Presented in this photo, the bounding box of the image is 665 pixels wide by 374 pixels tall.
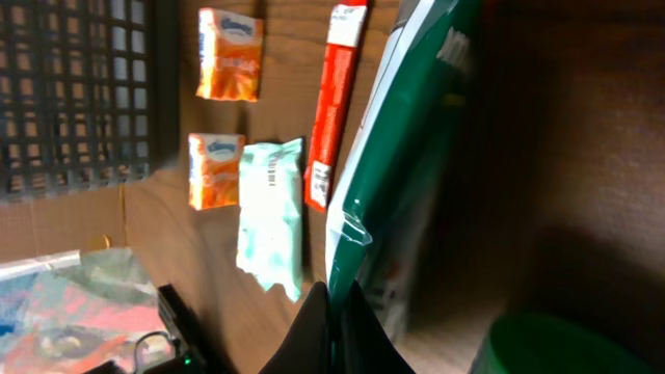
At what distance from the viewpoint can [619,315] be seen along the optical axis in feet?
0.441

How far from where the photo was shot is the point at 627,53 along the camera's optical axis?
125mm

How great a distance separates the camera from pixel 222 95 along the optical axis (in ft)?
1.000

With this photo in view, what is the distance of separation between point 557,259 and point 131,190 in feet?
2.884

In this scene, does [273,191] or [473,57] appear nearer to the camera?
[473,57]

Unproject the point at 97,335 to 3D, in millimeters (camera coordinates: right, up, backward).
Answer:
(-662, -426, -951)

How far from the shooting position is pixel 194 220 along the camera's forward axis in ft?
1.619

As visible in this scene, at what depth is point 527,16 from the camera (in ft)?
0.487

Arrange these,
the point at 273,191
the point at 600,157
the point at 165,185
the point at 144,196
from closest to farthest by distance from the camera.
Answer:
the point at 600,157
the point at 273,191
the point at 165,185
the point at 144,196

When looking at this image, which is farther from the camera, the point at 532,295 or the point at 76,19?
the point at 76,19

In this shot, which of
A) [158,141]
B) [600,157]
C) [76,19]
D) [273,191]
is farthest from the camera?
[158,141]

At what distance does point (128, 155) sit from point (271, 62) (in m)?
0.286

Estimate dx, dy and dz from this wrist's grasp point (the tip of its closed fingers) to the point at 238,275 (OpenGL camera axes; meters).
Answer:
(-0.108, -0.073, -0.306)

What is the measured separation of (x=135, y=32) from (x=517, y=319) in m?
0.510

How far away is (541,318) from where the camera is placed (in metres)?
0.147

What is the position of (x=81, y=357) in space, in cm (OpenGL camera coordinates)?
(-69.9, -48.6, -94.0)

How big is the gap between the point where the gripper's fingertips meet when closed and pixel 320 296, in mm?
16

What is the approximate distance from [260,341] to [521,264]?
30.6cm

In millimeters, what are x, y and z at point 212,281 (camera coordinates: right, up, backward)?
(-163, -133, -467)

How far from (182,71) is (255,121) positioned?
213mm

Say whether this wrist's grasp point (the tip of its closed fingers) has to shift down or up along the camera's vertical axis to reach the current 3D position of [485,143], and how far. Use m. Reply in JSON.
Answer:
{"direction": "up", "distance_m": 0.056}

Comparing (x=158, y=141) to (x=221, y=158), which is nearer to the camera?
(x=221, y=158)

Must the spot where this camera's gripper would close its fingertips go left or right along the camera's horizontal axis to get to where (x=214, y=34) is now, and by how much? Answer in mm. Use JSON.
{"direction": "left", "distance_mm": 96}

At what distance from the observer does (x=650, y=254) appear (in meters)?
0.126

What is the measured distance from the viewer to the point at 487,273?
0.173m

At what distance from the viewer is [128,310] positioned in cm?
98.1

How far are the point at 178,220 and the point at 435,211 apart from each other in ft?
1.573
